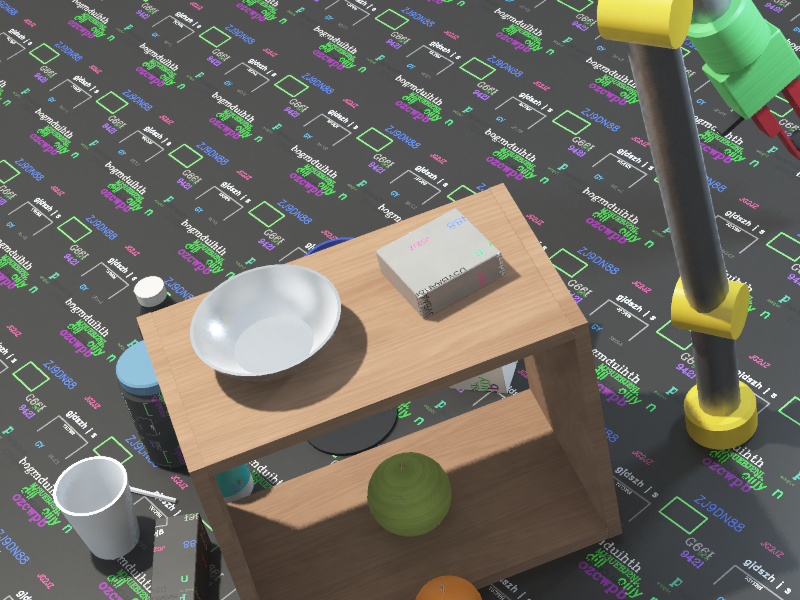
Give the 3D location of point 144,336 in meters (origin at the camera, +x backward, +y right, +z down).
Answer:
(-1.657, -0.223, 0.032)

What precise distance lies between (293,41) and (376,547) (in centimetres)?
84.0

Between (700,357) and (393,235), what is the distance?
1.014ft

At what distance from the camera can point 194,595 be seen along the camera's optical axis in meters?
1.75

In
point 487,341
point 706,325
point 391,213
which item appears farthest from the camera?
point 391,213

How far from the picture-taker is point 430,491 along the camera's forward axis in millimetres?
1749

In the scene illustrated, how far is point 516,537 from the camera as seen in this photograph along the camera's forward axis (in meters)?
1.77

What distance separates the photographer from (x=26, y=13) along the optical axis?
8.411 ft

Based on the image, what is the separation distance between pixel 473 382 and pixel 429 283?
337mm

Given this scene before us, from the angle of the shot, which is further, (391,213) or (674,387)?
(391,213)

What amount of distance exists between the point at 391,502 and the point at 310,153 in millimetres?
620

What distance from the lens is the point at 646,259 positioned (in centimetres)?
201.6

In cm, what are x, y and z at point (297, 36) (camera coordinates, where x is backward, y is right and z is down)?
(-241.3, -13.0, -33.4)

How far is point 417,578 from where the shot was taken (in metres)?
1.76

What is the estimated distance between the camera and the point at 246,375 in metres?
1.55

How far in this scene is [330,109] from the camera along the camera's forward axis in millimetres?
2296

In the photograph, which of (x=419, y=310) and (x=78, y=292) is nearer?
(x=419, y=310)
